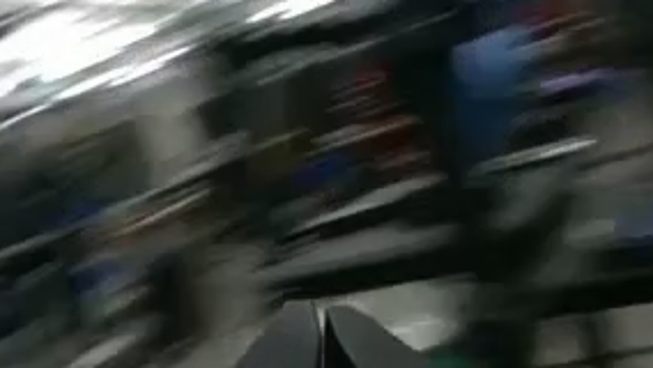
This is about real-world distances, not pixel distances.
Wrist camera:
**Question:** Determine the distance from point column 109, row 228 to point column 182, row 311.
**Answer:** 0.59 metres

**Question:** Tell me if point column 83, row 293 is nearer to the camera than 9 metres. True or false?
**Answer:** true

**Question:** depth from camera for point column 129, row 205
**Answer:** 3.91 metres

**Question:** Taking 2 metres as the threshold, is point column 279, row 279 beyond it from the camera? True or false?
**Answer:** false

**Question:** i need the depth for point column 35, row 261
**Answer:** 3.80 metres

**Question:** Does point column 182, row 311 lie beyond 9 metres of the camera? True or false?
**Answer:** false

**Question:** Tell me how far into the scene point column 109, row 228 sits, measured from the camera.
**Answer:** 3.88 metres

